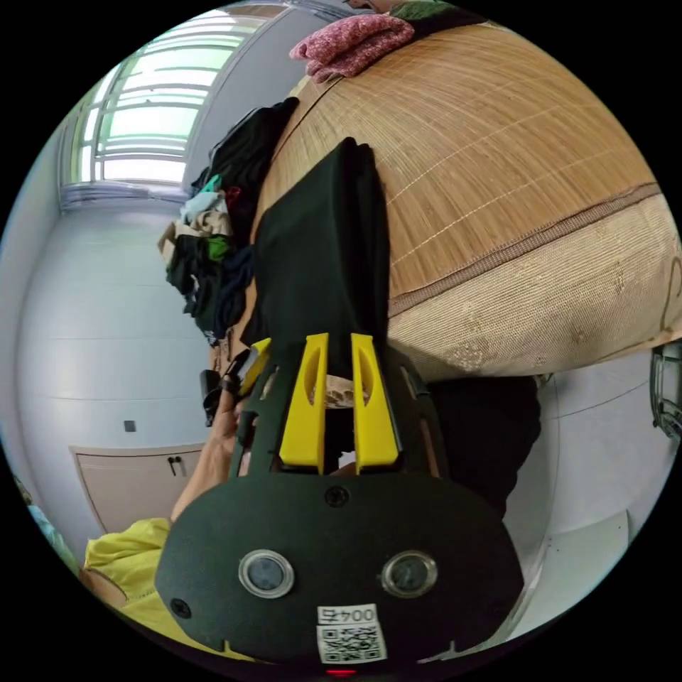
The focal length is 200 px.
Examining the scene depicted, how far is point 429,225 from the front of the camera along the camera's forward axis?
0.127 metres

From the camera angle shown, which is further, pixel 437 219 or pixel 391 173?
pixel 391 173

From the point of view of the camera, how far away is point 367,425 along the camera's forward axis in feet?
0.232

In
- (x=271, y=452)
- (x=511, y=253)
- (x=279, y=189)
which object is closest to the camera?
(x=271, y=452)

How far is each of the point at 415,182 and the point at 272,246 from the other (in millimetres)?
211

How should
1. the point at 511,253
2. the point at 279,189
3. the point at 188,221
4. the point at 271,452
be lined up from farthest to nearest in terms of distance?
the point at 188,221 → the point at 279,189 → the point at 511,253 → the point at 271,452

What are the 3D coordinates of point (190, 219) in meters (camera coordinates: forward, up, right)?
(0.484, 0.443, -0.533)

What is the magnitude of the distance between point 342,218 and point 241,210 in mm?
568

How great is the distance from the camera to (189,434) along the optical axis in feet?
4.212

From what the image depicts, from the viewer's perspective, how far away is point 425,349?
5.74 inches

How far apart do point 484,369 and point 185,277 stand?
852mm

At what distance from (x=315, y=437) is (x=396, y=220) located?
0.175 meters

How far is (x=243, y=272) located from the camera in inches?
19.41

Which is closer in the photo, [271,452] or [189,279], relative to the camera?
[271,452]

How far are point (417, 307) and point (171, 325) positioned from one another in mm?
1998

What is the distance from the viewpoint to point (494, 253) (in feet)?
0.306

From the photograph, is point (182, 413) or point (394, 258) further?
point (182, 413)

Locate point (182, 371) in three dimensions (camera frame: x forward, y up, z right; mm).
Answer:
(1369, -212, -1376)

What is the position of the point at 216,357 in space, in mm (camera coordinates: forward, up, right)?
(947, -57, -682)

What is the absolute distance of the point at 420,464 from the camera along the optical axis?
57 mm

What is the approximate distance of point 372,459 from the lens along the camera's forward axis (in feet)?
0.198

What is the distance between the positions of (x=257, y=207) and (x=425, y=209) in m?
0.617

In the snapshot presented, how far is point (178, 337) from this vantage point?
55.14 inches
